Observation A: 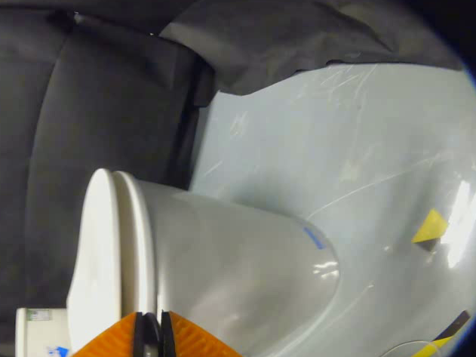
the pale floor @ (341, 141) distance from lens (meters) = 0.498
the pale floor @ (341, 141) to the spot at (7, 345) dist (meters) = 1.704
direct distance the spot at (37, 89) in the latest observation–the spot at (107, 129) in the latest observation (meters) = 0.244
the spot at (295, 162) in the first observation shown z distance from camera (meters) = 0.575
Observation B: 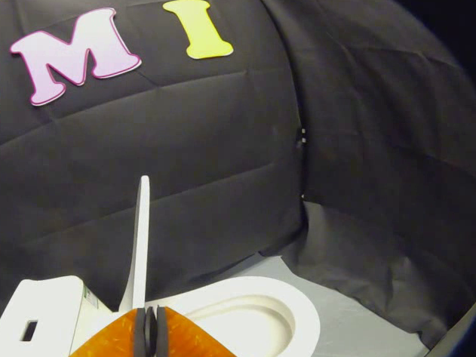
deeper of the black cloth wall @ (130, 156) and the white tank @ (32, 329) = black cloth wall
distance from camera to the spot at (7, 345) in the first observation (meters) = 0.533
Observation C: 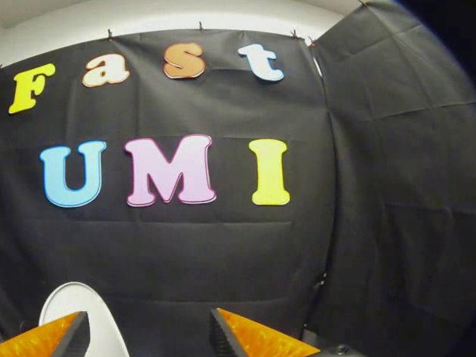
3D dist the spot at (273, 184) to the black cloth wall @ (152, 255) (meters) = 0.572
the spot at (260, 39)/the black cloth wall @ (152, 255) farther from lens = spot at (260, 39)
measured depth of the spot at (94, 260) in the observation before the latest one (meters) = 0.702
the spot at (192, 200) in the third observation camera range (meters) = 0.926
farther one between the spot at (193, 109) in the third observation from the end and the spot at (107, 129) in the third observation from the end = spot at (193, 109) in the third observation from the end
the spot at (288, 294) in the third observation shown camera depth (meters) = 0.943
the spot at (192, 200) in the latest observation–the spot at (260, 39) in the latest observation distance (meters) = 1.022
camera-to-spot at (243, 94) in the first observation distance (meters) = 0.734
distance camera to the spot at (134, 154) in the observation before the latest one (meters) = 0.674
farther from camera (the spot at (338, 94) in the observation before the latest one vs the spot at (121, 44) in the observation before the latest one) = spot at (338, 94) in the observation before the latest one
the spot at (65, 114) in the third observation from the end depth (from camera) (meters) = 0.523
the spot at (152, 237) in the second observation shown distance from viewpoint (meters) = 0.772
